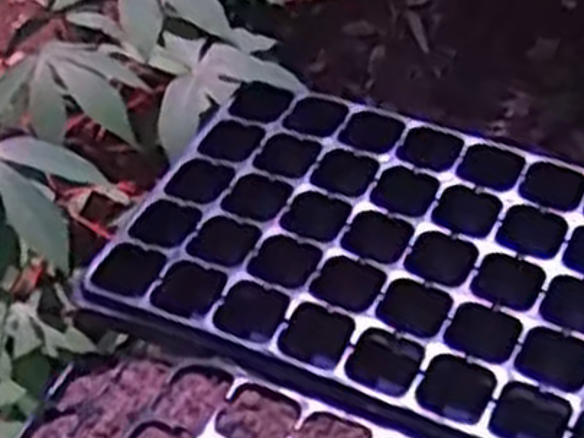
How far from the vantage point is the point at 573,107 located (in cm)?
192.3

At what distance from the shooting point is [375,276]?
830 millimetres

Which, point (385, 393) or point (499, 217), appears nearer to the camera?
point (385, 393)

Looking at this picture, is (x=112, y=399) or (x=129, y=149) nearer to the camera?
(x=112, y=399)

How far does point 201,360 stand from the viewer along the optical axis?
2.643 ft

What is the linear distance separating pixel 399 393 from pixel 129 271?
0.768 ft

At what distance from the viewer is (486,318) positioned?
2.620ft

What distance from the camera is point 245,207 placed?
0.889m

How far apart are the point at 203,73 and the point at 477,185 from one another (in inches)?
15.35

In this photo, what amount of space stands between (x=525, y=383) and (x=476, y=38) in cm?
139.0

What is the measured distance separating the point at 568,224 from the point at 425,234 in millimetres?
108

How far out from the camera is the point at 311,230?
871 millimetres

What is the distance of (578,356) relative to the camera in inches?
30.41

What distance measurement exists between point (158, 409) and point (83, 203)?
30.1cm

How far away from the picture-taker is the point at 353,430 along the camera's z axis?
755mm

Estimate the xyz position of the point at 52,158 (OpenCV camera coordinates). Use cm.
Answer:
(-21.3, -5.4, 103.1)

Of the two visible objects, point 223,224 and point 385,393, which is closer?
point 385,393

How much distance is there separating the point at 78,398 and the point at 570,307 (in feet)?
1.172

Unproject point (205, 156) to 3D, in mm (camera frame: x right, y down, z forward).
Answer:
(-70, -51, 938)

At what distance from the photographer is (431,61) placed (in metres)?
2.023

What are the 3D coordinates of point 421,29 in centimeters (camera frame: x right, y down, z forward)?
(23.6, -34.5, 208.2)

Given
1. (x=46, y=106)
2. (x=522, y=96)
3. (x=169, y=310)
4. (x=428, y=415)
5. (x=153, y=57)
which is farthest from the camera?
(x=522, y=96)

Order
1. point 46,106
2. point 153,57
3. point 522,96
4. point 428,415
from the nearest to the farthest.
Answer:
point 428,415, point 46,106, point 153,57, point 522,96
